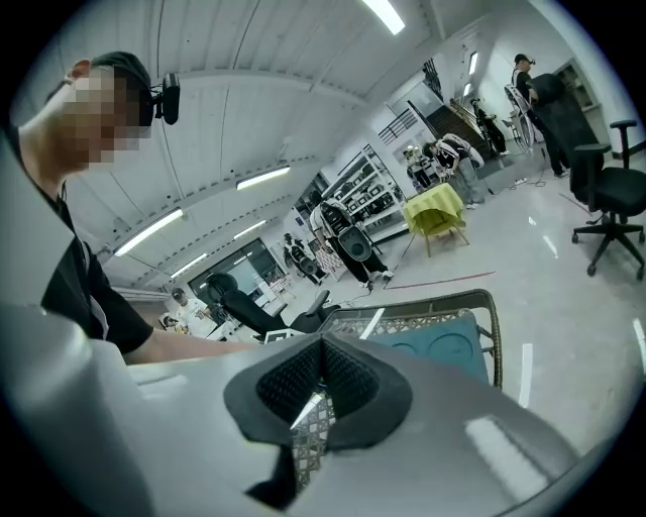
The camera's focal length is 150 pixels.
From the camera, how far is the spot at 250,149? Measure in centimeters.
214.4 centimeters.
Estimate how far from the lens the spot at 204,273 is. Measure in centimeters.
385.3 centimeters.
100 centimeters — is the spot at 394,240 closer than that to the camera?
No.
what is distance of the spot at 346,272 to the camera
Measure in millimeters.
3321 millimeters.
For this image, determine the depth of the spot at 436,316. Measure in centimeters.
34.9 centimeters.
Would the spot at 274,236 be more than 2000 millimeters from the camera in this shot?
Yes.
